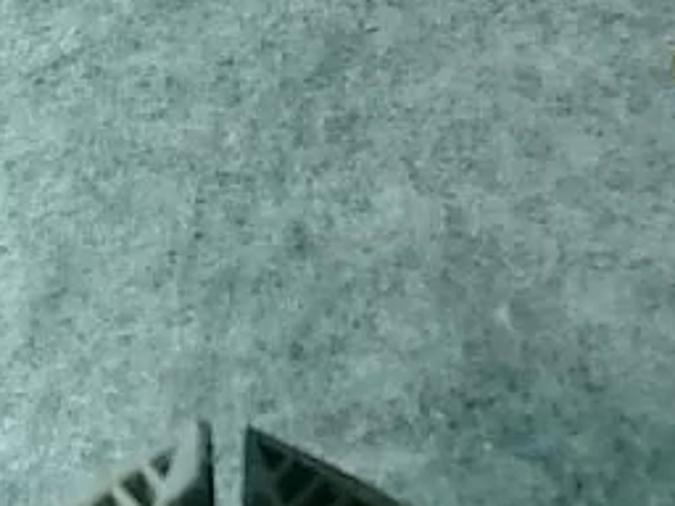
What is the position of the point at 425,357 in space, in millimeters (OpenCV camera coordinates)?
(13, 16, 178)

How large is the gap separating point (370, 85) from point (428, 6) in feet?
0.057

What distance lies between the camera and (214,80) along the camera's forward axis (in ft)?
0.691

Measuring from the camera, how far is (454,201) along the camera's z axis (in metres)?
0.187

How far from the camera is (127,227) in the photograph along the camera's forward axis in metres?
0.203

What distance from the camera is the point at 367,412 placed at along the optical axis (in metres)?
0.177

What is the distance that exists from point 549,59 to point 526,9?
0.011 meters

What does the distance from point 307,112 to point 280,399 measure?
0.166 ft

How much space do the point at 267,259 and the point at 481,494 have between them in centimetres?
5.2

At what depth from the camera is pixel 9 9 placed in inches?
9.15

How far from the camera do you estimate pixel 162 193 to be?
0.204 metres

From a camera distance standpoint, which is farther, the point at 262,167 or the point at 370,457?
the point at 262,167

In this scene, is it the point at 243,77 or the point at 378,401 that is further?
the point at 243,77

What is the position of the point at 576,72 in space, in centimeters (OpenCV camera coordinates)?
(3.8, -2.9, 18.9)

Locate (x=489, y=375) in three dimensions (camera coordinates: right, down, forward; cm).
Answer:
(2.2, 1.8, 17.4)

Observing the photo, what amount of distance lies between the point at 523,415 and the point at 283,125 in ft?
0.216

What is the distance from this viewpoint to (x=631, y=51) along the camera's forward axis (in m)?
0.188

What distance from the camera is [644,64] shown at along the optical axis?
18.6cm

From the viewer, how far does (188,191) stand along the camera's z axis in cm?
20.3

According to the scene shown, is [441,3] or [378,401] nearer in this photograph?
[378,401]
